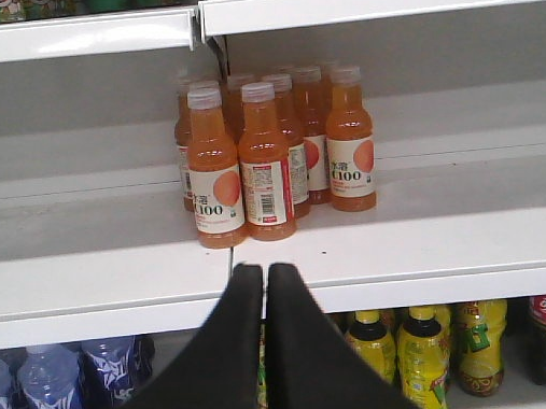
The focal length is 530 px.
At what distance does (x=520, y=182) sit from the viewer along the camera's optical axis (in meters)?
0.782

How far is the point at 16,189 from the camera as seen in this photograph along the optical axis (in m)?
0.874

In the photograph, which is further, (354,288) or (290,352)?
(354,288)

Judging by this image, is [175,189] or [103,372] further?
[175,189]

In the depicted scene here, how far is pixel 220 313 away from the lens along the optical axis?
0.308 feet

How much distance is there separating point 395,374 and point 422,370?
1.94 inches

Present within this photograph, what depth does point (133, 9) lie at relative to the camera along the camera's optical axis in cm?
72.9

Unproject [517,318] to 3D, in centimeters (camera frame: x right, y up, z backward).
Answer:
(38.0, -17.6, -85.6)

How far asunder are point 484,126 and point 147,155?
0.549 m

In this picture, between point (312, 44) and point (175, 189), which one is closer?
point (312, 44)

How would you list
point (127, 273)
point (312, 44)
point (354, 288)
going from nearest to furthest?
point (354, 288), point (127, 273), point (312, 44)

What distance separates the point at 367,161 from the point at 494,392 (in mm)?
391

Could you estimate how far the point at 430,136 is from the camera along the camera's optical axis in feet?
2.856

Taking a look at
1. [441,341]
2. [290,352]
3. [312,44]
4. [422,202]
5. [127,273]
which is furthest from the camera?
[312,44]

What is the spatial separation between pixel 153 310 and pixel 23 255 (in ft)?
0.808

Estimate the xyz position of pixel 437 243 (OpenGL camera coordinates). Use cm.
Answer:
(19.3, -4.6, -63.6)

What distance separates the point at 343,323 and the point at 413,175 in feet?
0.888

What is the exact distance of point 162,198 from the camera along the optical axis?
85.5 centimetres

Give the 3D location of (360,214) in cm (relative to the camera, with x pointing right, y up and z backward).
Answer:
(11.8, -1.4, -73.1)

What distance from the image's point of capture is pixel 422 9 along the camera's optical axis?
460 mm

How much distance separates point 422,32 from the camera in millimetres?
809

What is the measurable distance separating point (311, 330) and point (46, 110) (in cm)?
84.3

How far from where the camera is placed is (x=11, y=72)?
2.642 feet
